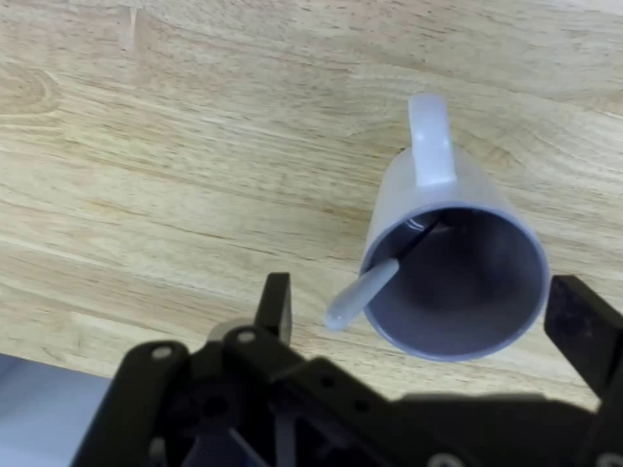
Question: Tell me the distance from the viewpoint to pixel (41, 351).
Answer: It's about 455 millimetres away.

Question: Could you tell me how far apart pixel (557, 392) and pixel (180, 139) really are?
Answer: About 359 millimetres.

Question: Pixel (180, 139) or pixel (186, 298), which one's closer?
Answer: Pixel (180, 139), I think.

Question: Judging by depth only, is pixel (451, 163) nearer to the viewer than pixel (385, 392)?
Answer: yes

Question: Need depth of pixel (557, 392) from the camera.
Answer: The camera is 385 millimetres from pixel (557, 392).

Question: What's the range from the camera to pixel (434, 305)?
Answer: I'd estimate 262 millimetres.

